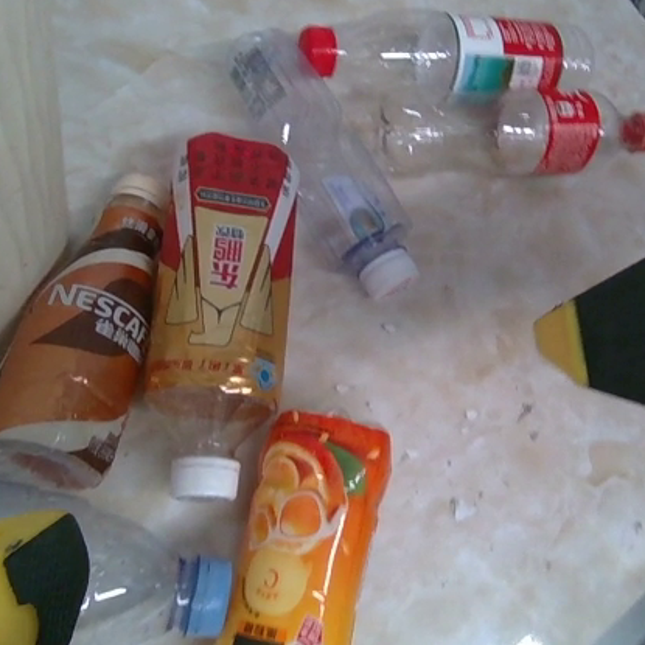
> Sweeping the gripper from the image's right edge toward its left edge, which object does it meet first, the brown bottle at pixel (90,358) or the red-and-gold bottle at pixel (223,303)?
the red-and-gold bottle
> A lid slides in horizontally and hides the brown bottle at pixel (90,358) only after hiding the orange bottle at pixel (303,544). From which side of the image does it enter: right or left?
right
